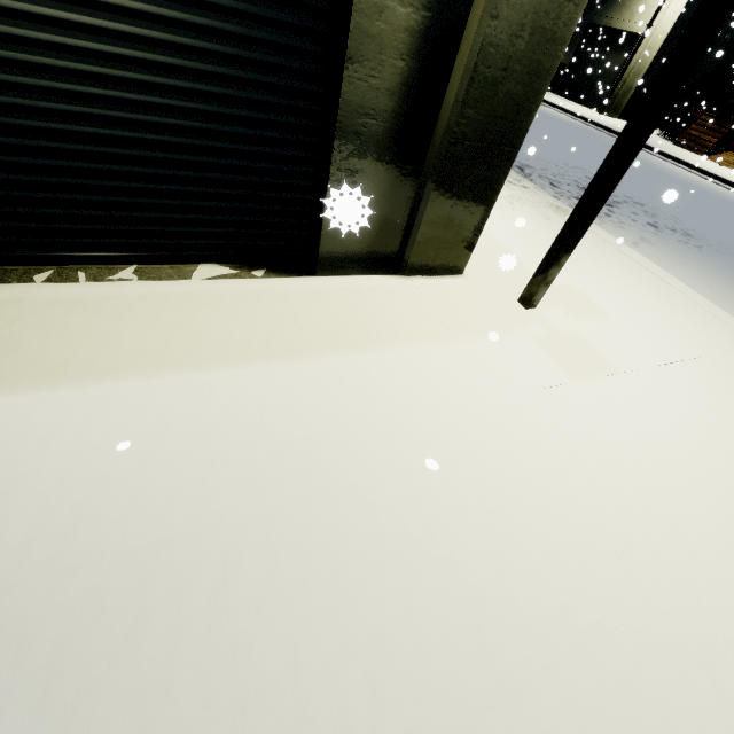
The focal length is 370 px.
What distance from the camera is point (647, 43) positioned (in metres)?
24.6

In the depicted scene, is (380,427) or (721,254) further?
(721,254)

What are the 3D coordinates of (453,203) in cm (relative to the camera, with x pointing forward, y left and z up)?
(403, -95, 179)

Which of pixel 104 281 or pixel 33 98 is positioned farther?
pixel 104 281

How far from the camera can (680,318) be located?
548 cm

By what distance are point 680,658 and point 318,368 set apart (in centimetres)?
302

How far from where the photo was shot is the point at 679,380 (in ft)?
14.1

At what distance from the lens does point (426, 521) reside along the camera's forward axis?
244 centimetres

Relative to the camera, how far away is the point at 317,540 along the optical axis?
2.20m

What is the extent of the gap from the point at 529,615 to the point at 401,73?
163 inches

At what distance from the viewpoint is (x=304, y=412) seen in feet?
9.25

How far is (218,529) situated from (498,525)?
5.95ft

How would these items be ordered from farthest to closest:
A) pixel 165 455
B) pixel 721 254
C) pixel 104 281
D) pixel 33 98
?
pixel 721 254 → pixel 104 281 → pixel 33 98 → pixel 165 455

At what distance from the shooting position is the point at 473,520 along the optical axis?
251cm

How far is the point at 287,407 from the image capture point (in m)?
2.81

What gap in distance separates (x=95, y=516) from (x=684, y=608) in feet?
12.0

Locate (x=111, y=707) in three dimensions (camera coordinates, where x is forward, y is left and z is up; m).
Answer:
(1.56, 1.08, -1.44)

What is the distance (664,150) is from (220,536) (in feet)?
87.9

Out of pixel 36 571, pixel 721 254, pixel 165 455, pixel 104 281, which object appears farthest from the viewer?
pixel 721 254

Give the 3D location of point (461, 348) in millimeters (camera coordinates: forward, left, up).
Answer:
(3801, -980, 196)

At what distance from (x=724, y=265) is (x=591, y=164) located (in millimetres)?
7312

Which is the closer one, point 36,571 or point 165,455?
point 36,571

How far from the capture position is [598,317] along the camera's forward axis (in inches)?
193
